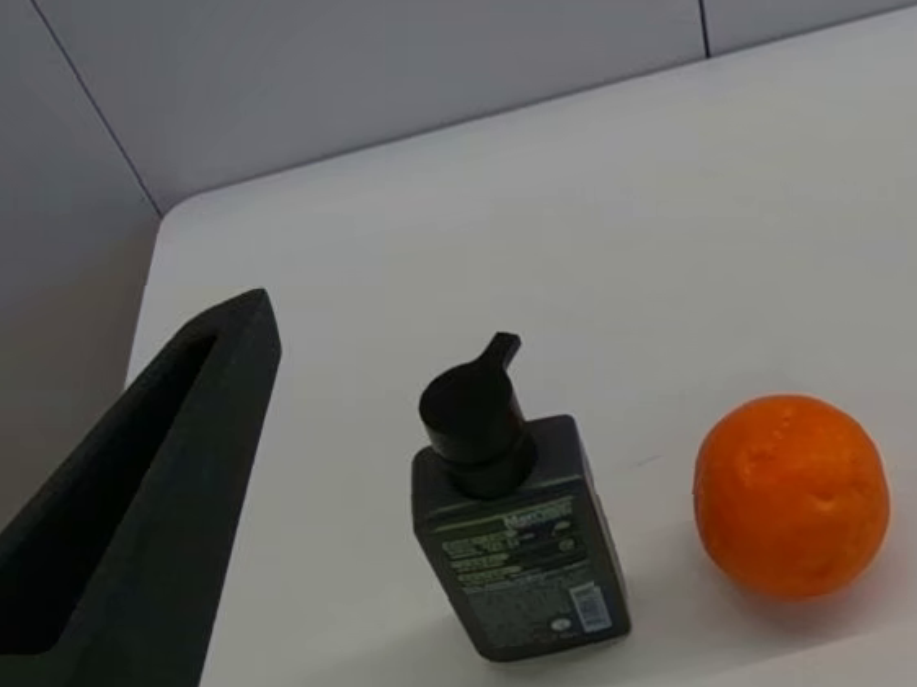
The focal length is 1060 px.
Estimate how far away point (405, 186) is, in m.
0.689
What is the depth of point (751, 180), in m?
0.626
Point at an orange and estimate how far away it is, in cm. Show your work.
Location: (793, 496)
Endpoints: (783, 393), (801, 601)
Span in the image = sqrt((801 - 783)**2 + (601 - 393)**2) = 209 px
True span ~ 7.9 cm
Distance from the camera = focal length * true span / span in the image = 1060 * 7.9 / 209 = 40.1 cm
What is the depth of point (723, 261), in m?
0.582
